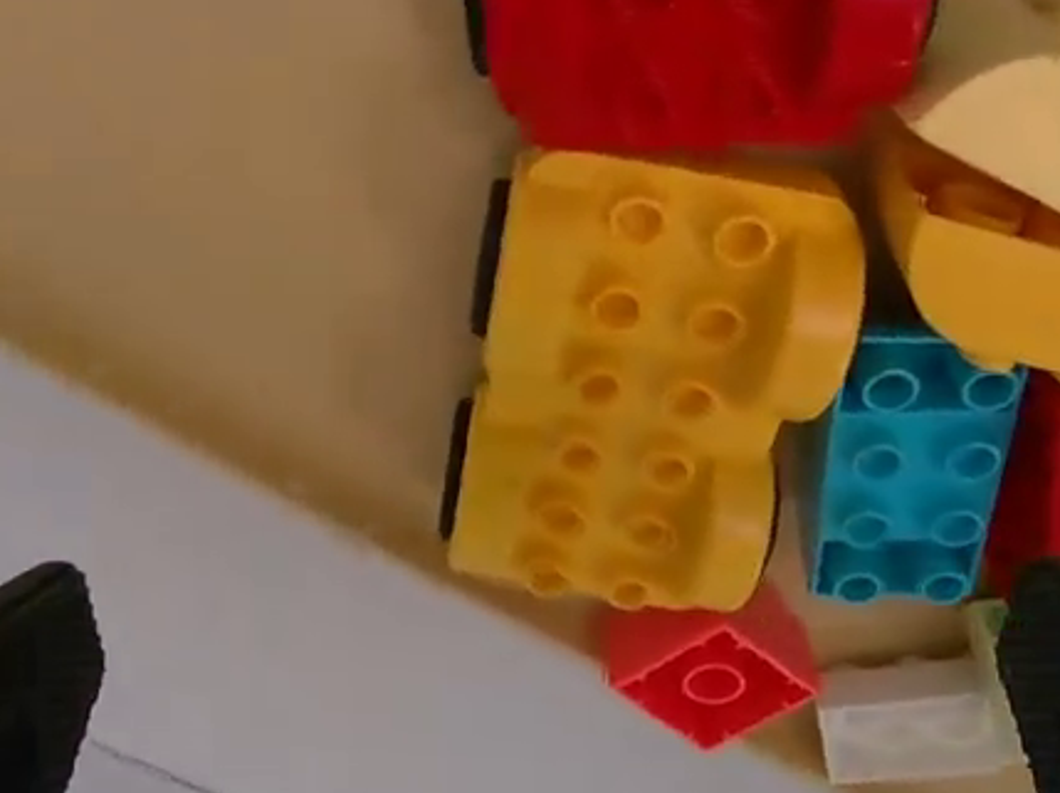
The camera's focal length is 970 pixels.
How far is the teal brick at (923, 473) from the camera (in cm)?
17.6
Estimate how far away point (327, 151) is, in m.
0.173
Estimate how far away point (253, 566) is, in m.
0.235
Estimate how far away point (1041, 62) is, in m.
0.124
